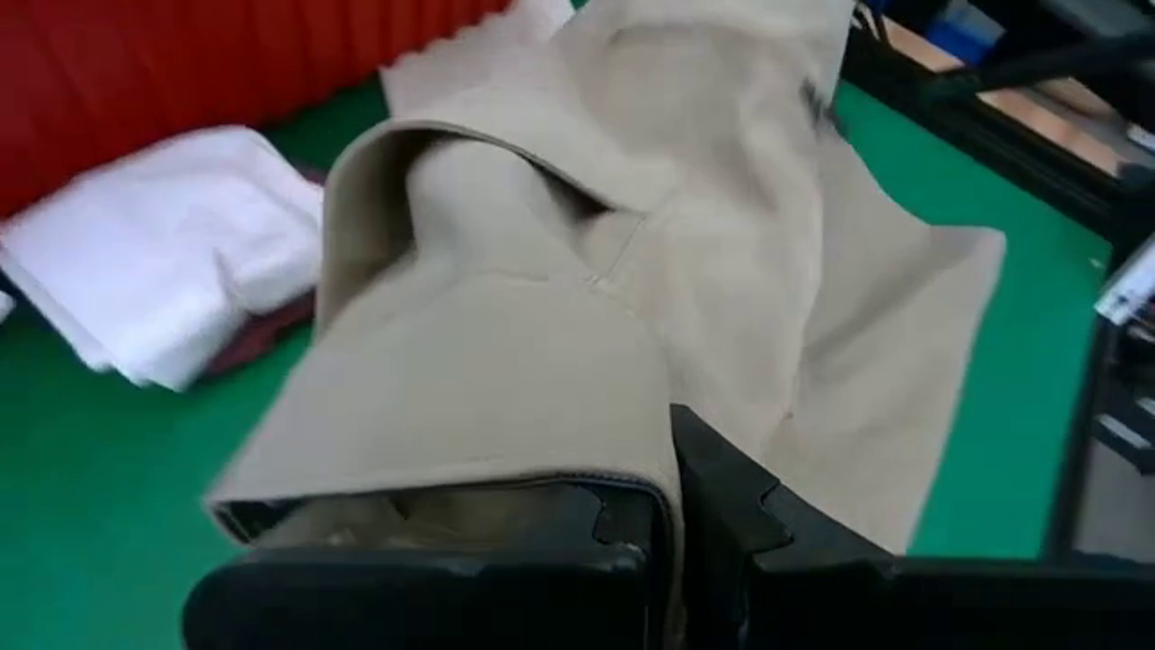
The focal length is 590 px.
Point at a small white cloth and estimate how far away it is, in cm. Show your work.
Position in the image: (166, 250)
Opposite edges: (62, 332), (281, 158)
Size in the image = sqrt((281 - 62)^2 + (332 - 158)^2) = 280 px
Real size: about 13.2 cm
Depth = focal length * real size / size in the image = 590 * 13.2 / 280 = 27.8 cm
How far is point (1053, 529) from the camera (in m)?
0.357
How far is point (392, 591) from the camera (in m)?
0.035
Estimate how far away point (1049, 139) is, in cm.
56.6
